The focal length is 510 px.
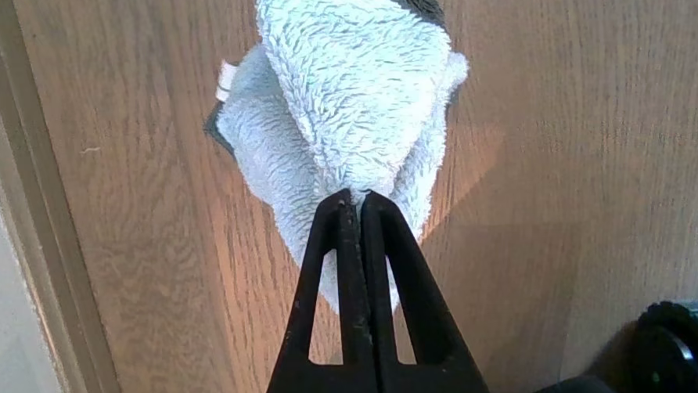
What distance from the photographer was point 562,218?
49.5 cm

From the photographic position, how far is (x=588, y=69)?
0.451 metres

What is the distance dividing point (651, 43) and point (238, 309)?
44.5 centimetres

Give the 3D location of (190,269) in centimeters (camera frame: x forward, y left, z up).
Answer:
(49.9, 16.0, -7.4)

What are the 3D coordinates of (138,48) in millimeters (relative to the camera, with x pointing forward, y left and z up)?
(418, 174, 122)

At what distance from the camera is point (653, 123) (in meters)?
0.470

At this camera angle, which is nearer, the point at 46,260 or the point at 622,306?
the point at 46,260

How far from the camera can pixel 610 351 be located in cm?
55.0

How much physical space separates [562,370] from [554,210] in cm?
19.0

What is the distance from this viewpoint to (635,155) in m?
0.479

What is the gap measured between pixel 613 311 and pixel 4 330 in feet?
1.877

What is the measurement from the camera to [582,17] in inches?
17.22

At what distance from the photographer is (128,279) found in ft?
1.633

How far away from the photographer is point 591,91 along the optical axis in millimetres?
457

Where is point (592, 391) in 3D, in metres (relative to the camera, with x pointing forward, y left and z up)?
(0.496, -0.236, -0.189)

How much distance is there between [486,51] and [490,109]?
0.161 feet

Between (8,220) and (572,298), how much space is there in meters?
0.526

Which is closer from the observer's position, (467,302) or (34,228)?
(34,228)

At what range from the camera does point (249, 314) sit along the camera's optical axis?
1.711 ft

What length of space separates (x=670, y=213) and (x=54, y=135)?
0.568 meters
